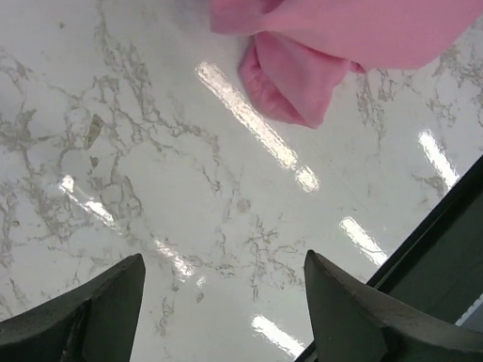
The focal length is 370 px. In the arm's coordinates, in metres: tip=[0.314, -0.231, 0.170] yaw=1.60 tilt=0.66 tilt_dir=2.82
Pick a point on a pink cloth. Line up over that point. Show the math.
Pink cloth: at (316, 34)
Going straight down, the gripper lands at: (173, 188)
Error right in the image ≈ 0.084 m
Error up in the image ≈ 0.106 m
Image right, in the arm's axes = (cos(yaw), sin(yaw)) = (cos(1.60), sin(1.60)) = (-0.029, 1.000)
Image up, in the arm's axes = (-sin(yaw), cos(yaw)) = (-1.000, -0.029)
Move = error right × image right + error up × image up = 0.084 × (-0.029, 1.000) + 0.106 × (-1.000, -0.029) = (-0.108, 0.081) m
Target = tip + move = (0.314, -0.231) + (-0.108, 0.081) = (0.206, -0.150) m
Length of the move = √((-0.108)² + 0.081²) = 0.135 m
Lined up to begin with (within 0.02 m)? 0.135 ≥ 0.02, so no
